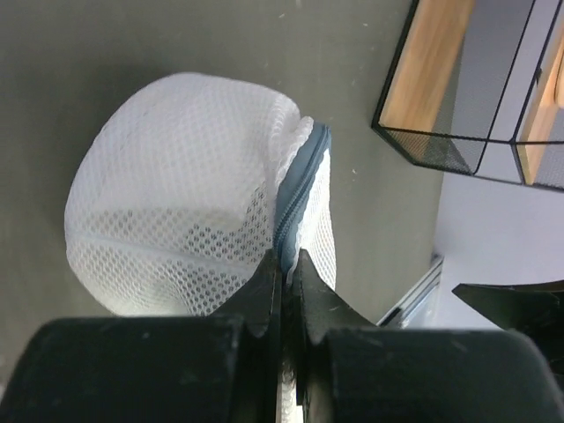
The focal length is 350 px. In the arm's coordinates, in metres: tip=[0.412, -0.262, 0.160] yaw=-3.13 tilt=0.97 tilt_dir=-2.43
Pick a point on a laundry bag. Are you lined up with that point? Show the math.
Laundry bag: at (204, 175)
Spot straight below the gripper: (141, 199)
Gap right in the image ≈ -0.014 m (as if seen from straight overhead; perspective puts the point's pixel right of the landing spot)
Gap up in the image ≈ 0.032 m
Image right, in the arm's axes = (cos(yaw), sin(yaw)) = (cos(-3.13), sin(-3.13)) = (-1.000, -0.012)
Image up, in the arm's axes = (-sin(yaw), cos(yaw)) = (0.012, -1.000)
Move = gap right × image right + gap up × image up = -0.014 × (-1.000, -0.012) + 0.032 × (0.012, -1.000) = (0.014, -0.032) m
Goal = tip + move = (0.412, -0.262) + (0.014, -0.032) = (0.426, -0.294) m
Distance to move = √(0.014² + (-0.032)²) = 0.035 m
Lined up (within 0.02 m)? 0.035 ≥ 0.02, so no
